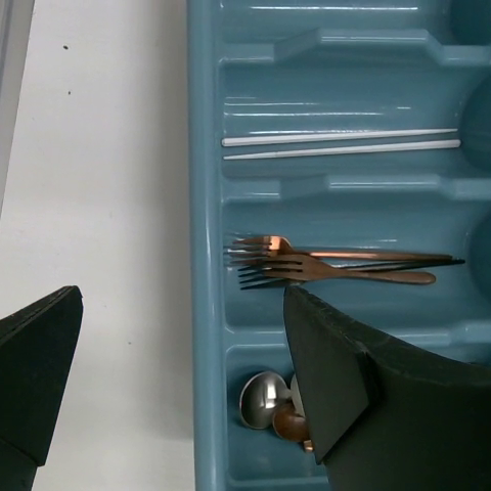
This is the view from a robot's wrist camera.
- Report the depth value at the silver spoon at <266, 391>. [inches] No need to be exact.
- Roughly 13 inches
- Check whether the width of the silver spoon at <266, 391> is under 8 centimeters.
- Yes
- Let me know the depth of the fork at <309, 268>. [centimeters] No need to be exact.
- Roughly 36 centimeters
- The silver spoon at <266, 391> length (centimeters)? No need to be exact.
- Roughly 5 centimeters
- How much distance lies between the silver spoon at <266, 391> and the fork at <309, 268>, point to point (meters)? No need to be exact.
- Roughly 0.11 meters
